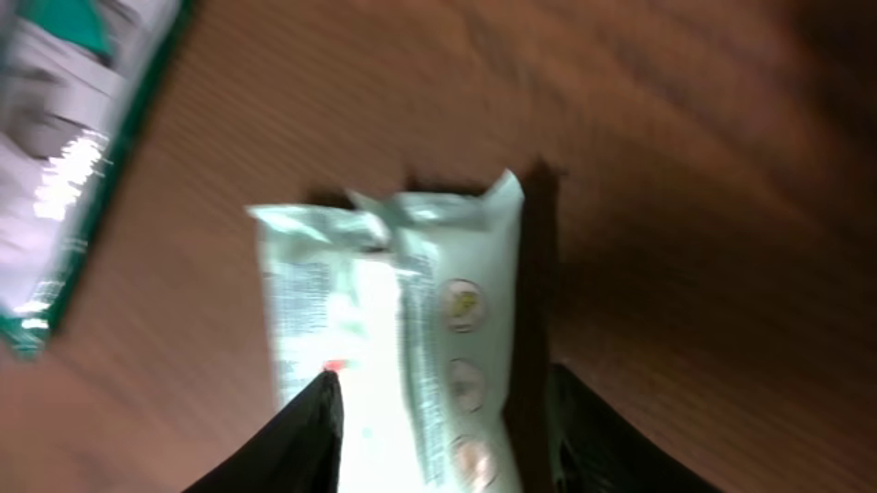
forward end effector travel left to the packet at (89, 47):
10 cm
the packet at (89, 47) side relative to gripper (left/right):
left
